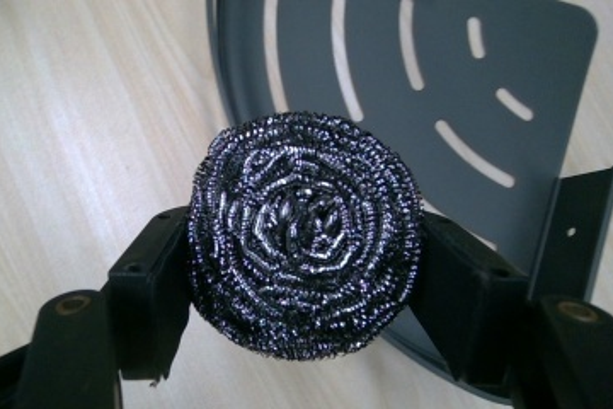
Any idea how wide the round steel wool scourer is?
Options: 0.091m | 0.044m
0.044m

